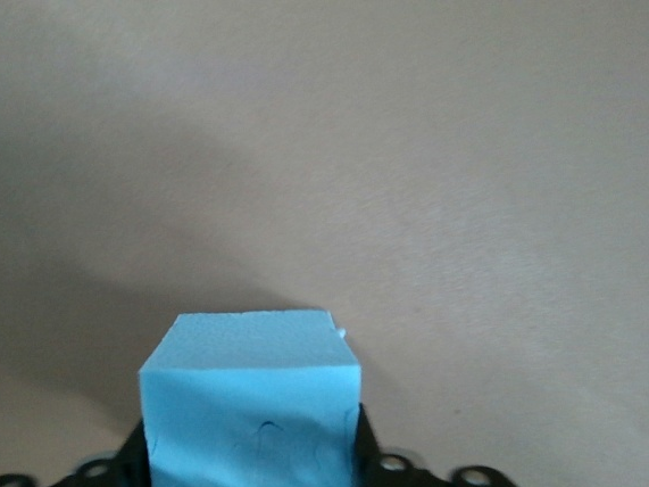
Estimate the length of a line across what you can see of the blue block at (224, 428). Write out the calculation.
Actual span ≈ 5.8 cm
Edges: (144, 428), (355, 428)
Span in pixels = 355 − 144 = 211 px
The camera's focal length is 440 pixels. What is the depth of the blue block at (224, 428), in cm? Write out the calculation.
Depth = focal length × actual span / span in pixels = 440 × 5.8 / 211 = 12.1 cm
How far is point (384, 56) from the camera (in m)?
0.16
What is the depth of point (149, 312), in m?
0.17
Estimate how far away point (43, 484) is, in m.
0.18
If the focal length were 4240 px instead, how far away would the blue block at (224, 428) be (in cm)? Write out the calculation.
Depth = focal length × actual span / span in pixels = 4240 × 5.8 / 211 = 116.5 cm
